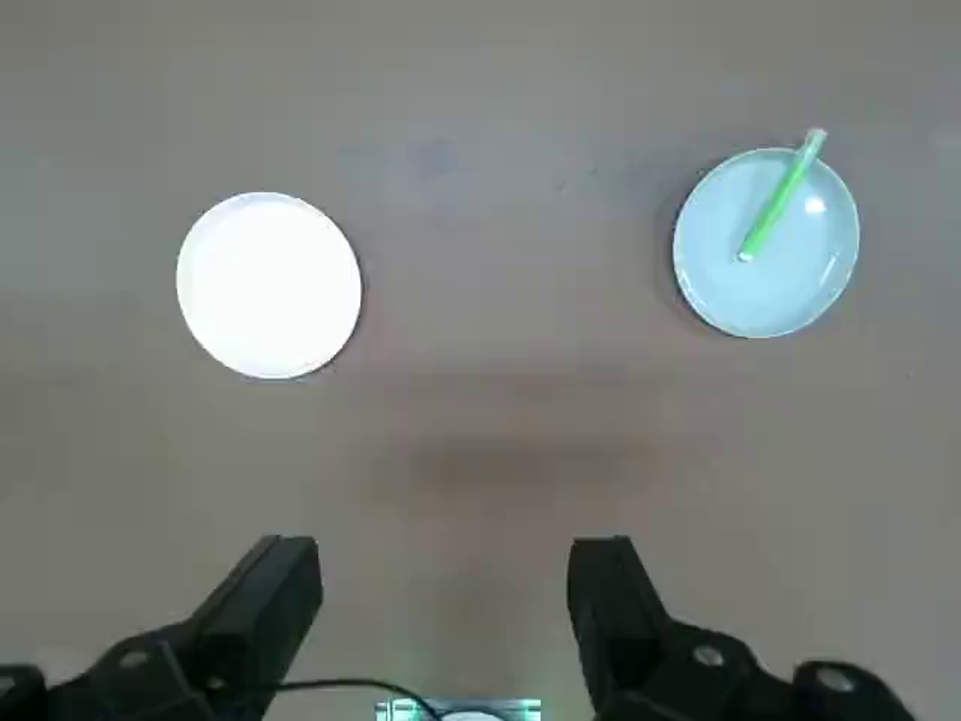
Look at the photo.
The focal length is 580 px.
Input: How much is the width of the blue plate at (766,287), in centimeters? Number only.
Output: 18.9
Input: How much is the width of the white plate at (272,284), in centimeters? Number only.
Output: 18.6
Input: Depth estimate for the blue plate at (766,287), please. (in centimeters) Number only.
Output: 59.0
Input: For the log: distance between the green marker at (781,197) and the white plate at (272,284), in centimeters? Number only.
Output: 51.2
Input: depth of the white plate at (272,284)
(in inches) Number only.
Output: 23.0
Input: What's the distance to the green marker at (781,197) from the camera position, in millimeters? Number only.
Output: 564
